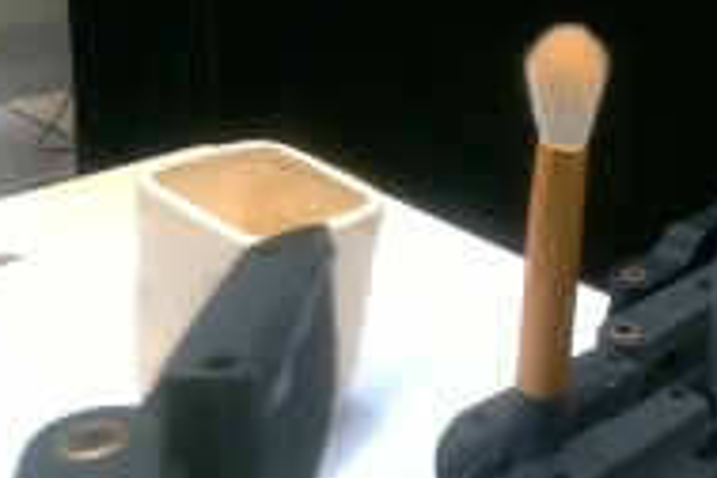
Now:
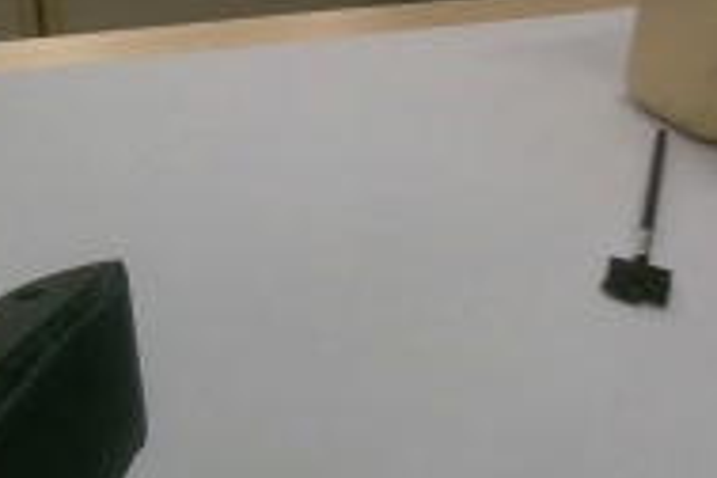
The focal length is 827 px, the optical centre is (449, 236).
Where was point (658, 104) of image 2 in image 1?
hidden
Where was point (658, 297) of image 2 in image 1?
out of view
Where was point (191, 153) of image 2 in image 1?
out of view
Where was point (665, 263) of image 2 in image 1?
out of view
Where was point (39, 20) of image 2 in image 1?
out of view
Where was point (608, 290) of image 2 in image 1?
out of view
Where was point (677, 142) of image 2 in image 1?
hidden
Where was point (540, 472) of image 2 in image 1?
out of view
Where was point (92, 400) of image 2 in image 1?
on the gripper
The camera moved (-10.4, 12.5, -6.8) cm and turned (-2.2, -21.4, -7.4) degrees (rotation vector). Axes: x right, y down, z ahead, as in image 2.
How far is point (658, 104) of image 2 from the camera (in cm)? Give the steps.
Match in image 1: hidden, so can't triangulate
Depth ≈ 45.0 cm
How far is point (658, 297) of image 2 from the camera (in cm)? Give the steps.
Match in image 1: out of view, so can't triangulate
Depth ≈ 30.8 cm
